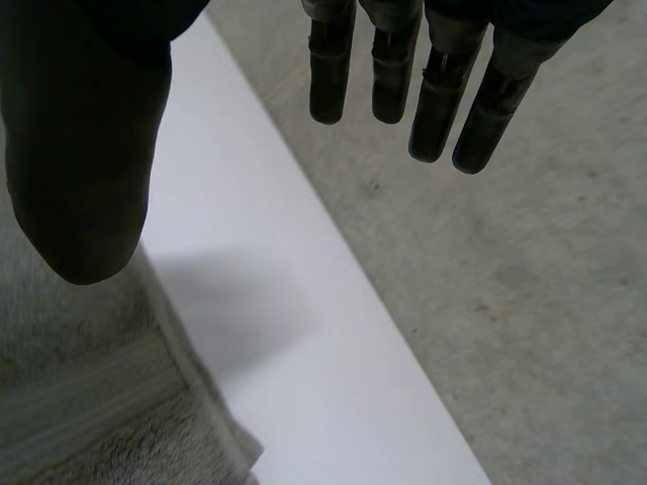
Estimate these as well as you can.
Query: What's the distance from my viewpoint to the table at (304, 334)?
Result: 0.353 m.
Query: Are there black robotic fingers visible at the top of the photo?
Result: Yes, several black robotic fingers reach down from the top edge.
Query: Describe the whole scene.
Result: A black robotic hand reaches in from the top, with four slim fingers on the right and a thick, rounded dark shape on the left. Below it, a smooth white surface runs diagonally across the view with a soft shadow on it. A mottled grey floor lies to the right, and a fuzzy grey-brown textile-like material with a smoother band is at the lower left.
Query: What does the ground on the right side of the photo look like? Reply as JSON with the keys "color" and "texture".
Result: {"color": "grey", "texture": "mottled, like concrete"}
